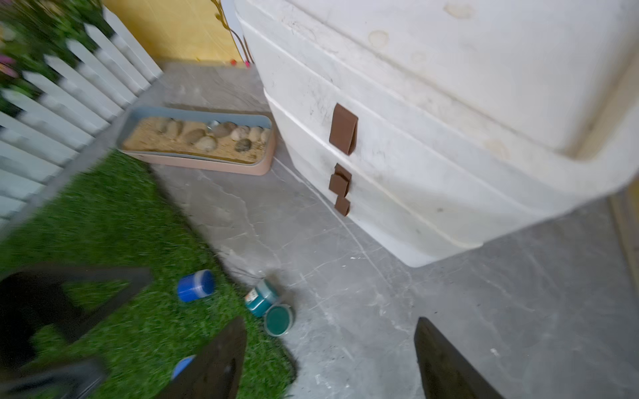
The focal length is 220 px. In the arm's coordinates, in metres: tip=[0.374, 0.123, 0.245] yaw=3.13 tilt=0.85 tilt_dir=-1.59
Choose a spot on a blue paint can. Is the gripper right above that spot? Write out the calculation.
Blue paint can: pixel (196, 286)
Spot straight below the gripper: (324, 307)
Offset right in the image ≈ -0.172 m
Offset up in the image ≈ 0.024 m
Image right, in the arm's axes = (cos(yaw), sin(yaw)) = (cos(3.13), sin(3.13)) = (-1.000, 0.012)
Image up, in the arm's axes = (-sin(yaw), cos(yaw)) = (-0.012, -1.000)
Move = offset right × image right + offset up × image up = -0.172 × (-1.000, 0.012) + 0.024 × (-0.012, -1.000) = (0.172, -0.026) m
Target = tip + move = (0.374, 0.123) + (0.172, -0.026) = (0.546, 0.097) m
Length of the move = √(0.172² + (-0.026)²) = 0.174 m
Lined up (within 0.02 m)? 0.174 ≥ 0.02, so no
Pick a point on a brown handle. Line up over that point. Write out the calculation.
Brown handle: pixel (342, 139)
Spot straight below the gripper: (324, 307)
Offset right in the image ≈ 0.013 m
Offset up in the image ≈ 0.122 m
Image right, in the arm's axes = (cos(yaw), sin(yaw)) = (cos(3.13), sin(3.13)) = (-1.000, 0.012)
Image up, in the arm's axes = (-sin(yaw), cos(yaw)) = (-0.012, -1.000)
Move = offset right × image right + offset up × image up = 0.013 × (-1.000, 0.012) + 0.122 × (-0.012, -1.000) = (-0.014, -0.122) m
Target = tip + move = (0.374, 0.123) + (-0.014, -0.122) = (0.360, 0.001) m
Length of the move = √((-0.014)² + (-0.122)²) = 0.123 m
Lined up before the move (within 0.02 m)? 0.123 ≥ 0.02, so no
